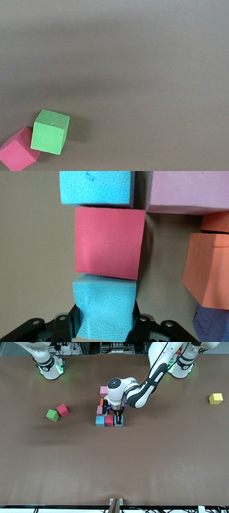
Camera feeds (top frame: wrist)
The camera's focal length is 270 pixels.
Find out if the green cube at (51, 132) is farther than 300 millimetres from the camera
Reply YES or NO.
Answer:
YES
In this image, is the red block at (18, 150) over 1000 millimetres away from the camera? Reply YES or NO.
Answer:
NO
Say the depth of pixel (201, 105). (in mm)
Answer:
553
please estimate depth for pixel (85, 141)
(in mm)
Answer:
589
So how far is pixel (52, 5) from the red block at (18, 150), in mm?
Answer:
288
